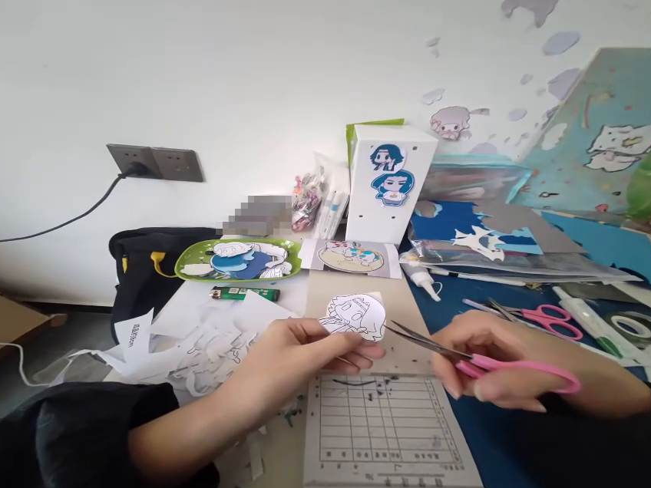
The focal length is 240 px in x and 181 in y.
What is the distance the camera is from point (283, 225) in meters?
0.491

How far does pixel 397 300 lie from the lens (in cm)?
29.9

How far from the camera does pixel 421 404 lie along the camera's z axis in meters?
0.209

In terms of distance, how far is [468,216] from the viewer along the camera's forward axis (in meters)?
0.380

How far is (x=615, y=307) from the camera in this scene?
12.85 inches

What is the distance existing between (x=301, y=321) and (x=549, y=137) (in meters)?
0.599

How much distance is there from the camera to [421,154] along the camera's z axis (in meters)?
0.299

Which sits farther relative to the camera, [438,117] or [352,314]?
[438,117]

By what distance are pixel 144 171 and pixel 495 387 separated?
69.0 centimetres

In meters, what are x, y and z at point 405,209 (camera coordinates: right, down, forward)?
(0.117, -0.066, 0.360)

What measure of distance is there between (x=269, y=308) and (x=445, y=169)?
417 millimetres

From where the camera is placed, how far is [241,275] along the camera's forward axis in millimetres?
331

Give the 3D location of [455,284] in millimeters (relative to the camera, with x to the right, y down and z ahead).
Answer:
(191, 79, 358)

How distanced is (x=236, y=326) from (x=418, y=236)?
0.909 feet

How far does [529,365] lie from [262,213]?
47.2 cm

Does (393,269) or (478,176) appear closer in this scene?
(393,269)

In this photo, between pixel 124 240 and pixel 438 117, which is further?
pixel 124 240

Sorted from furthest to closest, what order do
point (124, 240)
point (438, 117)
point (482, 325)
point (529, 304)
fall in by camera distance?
point (124, 240) > point (438, 117) > point (529, 304) > point (482, 325)

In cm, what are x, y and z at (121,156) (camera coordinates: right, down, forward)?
(-42.3, -24.1, 50.4)

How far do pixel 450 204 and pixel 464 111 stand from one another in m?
0.219

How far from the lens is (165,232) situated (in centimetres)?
57.4

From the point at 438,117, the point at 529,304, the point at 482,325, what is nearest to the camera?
the point at 482,325

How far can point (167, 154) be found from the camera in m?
0.500
